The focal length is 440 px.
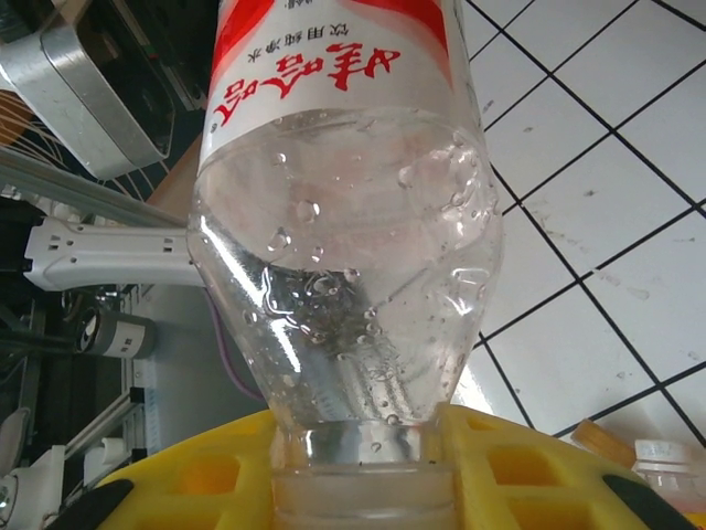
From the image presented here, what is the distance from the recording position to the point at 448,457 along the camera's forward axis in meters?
0.070

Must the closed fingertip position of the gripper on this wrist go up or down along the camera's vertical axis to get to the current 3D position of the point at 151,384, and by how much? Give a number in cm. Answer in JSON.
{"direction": "down", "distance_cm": 17.8}

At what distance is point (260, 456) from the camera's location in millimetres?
69

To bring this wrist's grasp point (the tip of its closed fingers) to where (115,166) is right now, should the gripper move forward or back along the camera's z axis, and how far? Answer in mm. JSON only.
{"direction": "forward", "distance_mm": 46}

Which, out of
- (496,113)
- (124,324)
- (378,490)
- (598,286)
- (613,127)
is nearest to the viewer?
(378,490)

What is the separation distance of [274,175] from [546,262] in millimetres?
372

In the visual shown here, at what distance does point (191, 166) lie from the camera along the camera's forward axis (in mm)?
729

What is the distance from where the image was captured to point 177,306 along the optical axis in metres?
0.819

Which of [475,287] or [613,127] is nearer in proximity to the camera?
[475,287]

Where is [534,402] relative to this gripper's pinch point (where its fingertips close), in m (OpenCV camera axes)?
(0.153, 0.079, 0.278)

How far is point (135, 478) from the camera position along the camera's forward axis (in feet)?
0.209

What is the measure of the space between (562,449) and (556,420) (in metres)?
0.330

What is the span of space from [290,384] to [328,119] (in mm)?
47

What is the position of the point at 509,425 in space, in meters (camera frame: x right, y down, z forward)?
(0.028, 0.028, 0.078)

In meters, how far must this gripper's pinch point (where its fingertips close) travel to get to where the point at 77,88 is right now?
0.119

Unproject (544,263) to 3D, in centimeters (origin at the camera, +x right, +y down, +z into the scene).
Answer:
(17.6, -0.6, 39.8)

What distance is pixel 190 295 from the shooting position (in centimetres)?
79.5

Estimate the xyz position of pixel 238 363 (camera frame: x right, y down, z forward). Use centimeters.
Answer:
(-16.7, 13.8, 64.0)

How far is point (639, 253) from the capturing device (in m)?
0.350

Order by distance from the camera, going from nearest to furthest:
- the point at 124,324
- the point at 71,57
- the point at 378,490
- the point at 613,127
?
the point at 378,490 → the point at 71,57 → the point at 613,127 → the point at 124,324

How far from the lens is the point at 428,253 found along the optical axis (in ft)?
0.251

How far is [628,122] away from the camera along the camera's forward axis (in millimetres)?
384

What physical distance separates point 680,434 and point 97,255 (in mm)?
508

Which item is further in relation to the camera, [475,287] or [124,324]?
[124,324]

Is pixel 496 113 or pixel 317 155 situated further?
pixel 496 113

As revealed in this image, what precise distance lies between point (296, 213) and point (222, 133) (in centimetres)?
2.2

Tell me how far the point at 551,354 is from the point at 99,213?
0.634 metres
